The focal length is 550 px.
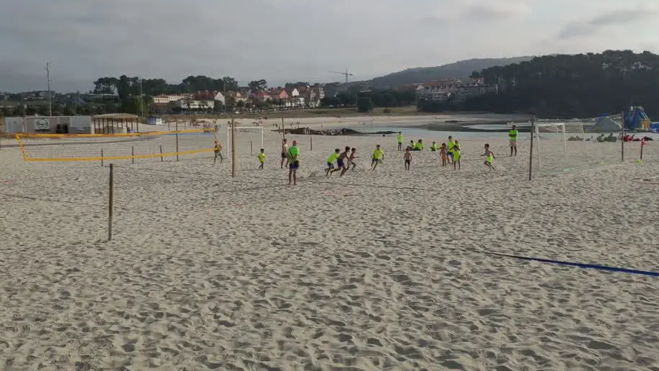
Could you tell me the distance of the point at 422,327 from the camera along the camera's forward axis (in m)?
4.89

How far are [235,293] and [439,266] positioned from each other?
2488 mm

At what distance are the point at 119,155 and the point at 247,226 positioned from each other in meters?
18.7

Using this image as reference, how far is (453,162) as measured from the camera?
19.4 meters

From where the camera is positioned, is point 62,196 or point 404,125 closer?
point 62,196

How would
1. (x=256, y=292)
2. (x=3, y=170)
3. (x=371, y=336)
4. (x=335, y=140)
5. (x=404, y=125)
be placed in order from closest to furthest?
1. (x=371, y=336)
2. (x=256, y=292)
3. (x=3, y=170)
4. (x=335, y=140)
5. (x=404, y=125)

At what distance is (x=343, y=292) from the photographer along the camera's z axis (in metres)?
5.83

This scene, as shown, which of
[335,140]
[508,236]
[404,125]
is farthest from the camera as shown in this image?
[404,125]

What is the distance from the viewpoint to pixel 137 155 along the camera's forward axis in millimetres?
24134

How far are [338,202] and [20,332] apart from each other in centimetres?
738

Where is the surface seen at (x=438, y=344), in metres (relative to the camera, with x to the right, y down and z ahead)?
(0.89, 1.29, 4.55)

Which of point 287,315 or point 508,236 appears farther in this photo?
point 508,236

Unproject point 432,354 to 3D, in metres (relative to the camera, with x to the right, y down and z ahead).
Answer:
(0.81, 1.32, 4.37)

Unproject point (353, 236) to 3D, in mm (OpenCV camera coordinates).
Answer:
(358, 765, 8374)

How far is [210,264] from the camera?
6935 mm

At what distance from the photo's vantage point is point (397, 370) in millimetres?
4102

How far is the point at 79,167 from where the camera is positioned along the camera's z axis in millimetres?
19412

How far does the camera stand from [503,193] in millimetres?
12552

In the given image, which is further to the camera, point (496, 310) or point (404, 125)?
point (404, 125)

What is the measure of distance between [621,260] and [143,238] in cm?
667

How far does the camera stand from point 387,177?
1597 cm

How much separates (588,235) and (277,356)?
5835 mm

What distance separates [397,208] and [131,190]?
7059 mm
